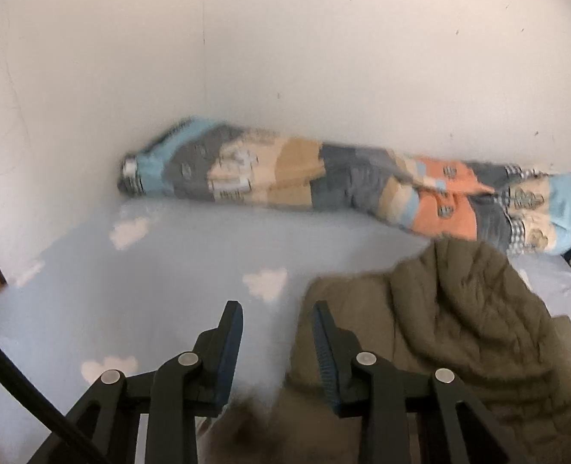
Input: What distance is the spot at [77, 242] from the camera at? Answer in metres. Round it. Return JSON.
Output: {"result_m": 0.52}
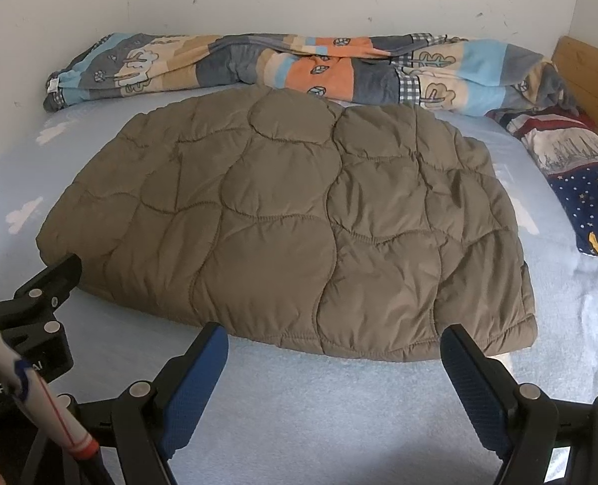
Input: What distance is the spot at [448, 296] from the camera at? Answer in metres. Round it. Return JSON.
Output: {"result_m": 0.23}
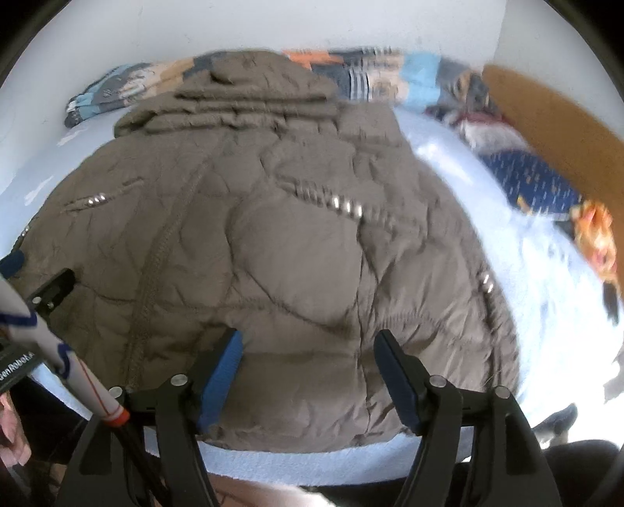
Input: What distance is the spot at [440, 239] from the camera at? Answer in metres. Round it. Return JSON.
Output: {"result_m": 0.17}
